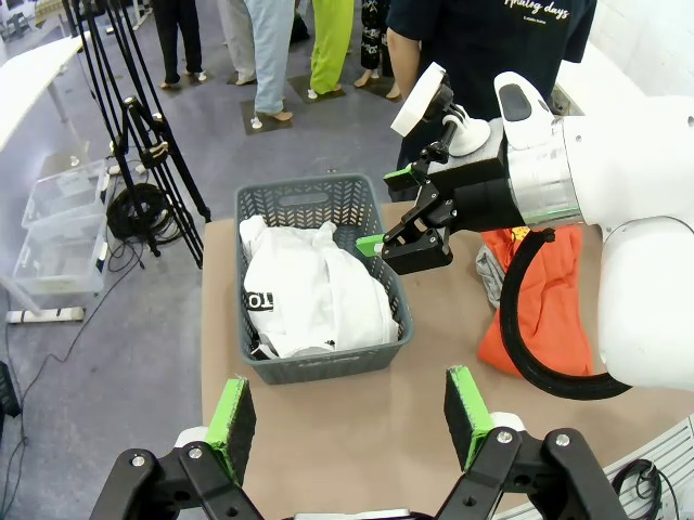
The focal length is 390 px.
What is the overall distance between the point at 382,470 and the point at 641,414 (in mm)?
494

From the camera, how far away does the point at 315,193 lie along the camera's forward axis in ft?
2.143

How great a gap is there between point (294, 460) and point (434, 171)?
0.433 m

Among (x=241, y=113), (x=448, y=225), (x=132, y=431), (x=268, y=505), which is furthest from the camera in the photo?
(x=241, y=113)

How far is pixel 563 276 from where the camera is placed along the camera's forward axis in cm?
60.2

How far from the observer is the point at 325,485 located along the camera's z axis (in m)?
0.485

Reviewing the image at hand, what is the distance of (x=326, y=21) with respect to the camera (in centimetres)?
199.3

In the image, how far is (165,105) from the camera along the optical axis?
7.953ft

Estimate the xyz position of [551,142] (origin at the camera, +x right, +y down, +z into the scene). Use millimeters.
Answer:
(142, -83, 238)

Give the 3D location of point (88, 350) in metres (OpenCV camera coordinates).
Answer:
(-1.129, 0.391, 1.424)

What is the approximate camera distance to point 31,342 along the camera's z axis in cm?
140.4

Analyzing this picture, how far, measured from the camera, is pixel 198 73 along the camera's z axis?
2.576 m

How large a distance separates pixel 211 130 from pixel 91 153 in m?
0.866

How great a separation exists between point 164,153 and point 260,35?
1003 millimetres

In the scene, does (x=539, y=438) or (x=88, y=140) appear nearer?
(x=539, y=438)

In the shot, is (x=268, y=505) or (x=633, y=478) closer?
(x=268, y=505)

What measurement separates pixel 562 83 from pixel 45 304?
2457 mm

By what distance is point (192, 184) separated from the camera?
5.122 feet

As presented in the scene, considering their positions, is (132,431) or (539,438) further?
(132,431)

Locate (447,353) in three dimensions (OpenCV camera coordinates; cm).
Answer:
(16.2, 14.9, 60.5)

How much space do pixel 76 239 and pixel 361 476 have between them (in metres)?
1.956

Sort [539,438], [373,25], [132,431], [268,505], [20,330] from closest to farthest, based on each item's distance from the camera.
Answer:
[268,505] < [539,438] < [132,431] < [20,330] < [373,25]

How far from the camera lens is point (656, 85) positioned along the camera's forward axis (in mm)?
1551
